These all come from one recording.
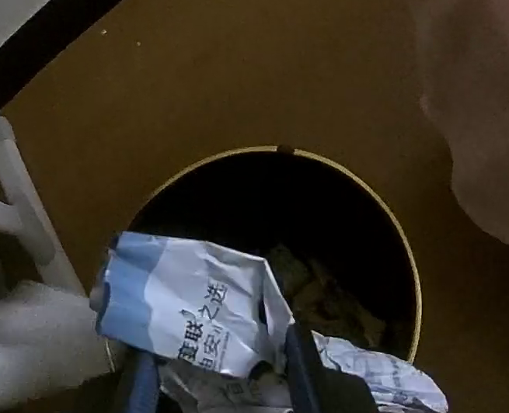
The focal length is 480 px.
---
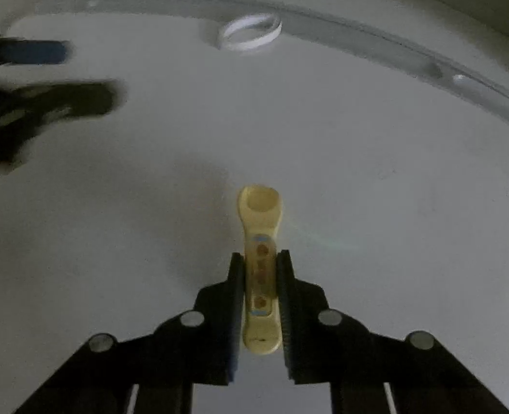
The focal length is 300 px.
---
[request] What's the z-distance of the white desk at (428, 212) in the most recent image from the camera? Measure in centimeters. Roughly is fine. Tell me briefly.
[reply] It's roughly 15 cm from the lens.
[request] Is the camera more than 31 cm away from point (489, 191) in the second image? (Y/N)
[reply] N
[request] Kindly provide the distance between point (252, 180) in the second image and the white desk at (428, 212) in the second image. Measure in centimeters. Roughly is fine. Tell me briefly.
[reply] Just about 10 cm.
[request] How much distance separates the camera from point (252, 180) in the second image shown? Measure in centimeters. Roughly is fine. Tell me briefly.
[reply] It's roughly 16 cm from the lens.
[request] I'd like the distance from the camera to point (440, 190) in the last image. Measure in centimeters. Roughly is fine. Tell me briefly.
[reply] That's 15 cm.
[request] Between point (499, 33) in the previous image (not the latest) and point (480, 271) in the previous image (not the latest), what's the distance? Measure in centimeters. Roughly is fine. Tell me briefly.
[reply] It's about 32 cm.
